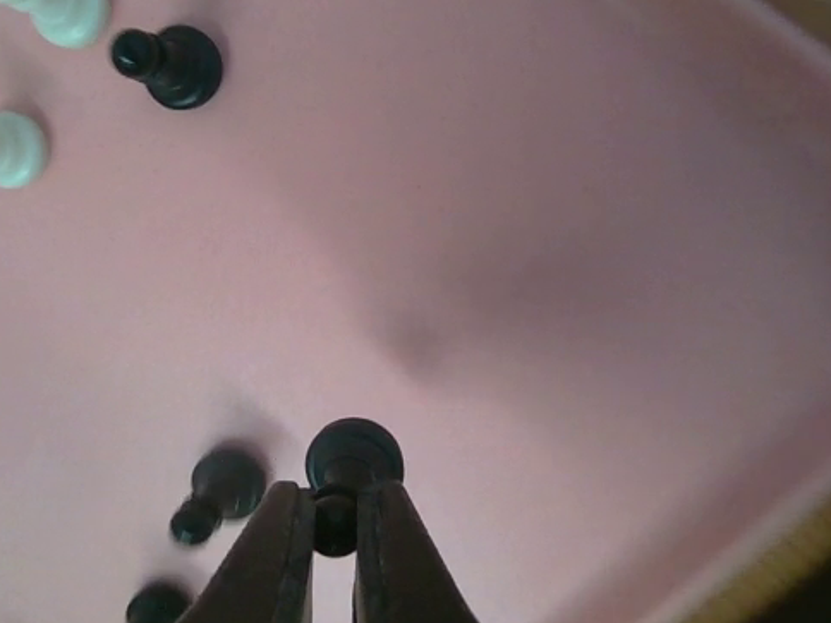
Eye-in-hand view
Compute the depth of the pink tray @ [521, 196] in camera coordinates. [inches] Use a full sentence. The pink tray @ [521, 196] lies at roughly 4.7 inches from the camera.
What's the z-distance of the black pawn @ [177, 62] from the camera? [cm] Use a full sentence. The distance between the lens and the black pawn @ [177, 62] is 11.8 centimeters.
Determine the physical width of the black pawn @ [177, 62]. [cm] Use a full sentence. Side to side, the width of the black pawn @ [177, 62] is about 1.5 centimeters.
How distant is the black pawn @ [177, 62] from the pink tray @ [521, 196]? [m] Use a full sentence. In the real scene, the pink tray @ [521, 196] and the black pawn @ [177, 62] are separated by 0.065 meters, point to point.
